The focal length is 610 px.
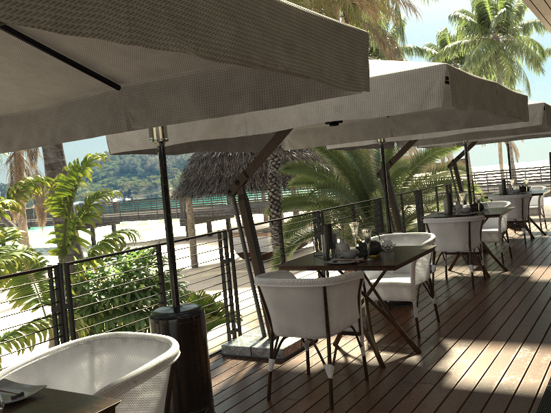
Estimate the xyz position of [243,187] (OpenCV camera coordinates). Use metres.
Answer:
(-0.27, -0.16, 5.06)

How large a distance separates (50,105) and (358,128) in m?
3.38

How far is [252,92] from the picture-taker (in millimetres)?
2374

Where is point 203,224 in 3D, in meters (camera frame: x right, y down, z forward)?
(-6.79, 1.74, 57.54)

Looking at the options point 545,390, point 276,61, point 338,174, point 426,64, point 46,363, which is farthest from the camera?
point 338,174

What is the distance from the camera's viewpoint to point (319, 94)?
2214mm

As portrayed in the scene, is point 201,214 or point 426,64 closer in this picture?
point 426,64

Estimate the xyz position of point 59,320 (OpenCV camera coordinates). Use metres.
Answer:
(-1.31, 0.70, 3.71)

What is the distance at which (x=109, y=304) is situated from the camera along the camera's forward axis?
10.1 metres

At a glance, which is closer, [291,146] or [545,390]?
[545,390]

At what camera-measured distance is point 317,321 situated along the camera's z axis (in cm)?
368

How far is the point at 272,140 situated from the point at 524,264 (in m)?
4.54

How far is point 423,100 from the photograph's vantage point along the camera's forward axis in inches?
119

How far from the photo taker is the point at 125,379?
2104mm

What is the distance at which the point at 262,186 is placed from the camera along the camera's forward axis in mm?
22685

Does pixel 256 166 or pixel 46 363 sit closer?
pixel 46 363

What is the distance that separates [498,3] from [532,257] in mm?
41716

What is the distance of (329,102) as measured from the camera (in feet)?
10.8

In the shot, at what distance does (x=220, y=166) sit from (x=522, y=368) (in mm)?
19769

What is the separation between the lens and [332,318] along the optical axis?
3.70 meters

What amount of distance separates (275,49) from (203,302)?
9585 millimetres

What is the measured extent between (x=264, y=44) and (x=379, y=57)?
50471 mm

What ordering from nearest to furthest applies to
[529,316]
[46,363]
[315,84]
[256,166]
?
[315,84] < [46,363] < [256,166] < [529,316]
